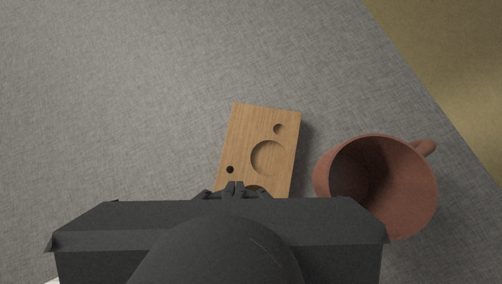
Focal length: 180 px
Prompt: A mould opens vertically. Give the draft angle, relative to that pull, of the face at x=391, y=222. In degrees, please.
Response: 1 degree

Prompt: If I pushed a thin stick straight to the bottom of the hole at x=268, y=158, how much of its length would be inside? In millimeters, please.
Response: 6 mm

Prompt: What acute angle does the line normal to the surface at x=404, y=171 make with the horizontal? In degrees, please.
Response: 2 degrees

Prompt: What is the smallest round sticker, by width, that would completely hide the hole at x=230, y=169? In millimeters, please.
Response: 9 mm

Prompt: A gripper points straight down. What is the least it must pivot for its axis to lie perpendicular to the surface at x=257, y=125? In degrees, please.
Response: 0 degrees

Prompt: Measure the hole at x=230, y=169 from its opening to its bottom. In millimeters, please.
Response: 15 mm

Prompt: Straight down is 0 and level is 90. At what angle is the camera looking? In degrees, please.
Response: 12 degrees

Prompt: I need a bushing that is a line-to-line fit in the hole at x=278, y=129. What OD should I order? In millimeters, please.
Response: 14 mm

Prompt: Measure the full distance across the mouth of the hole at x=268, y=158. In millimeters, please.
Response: 42 mm

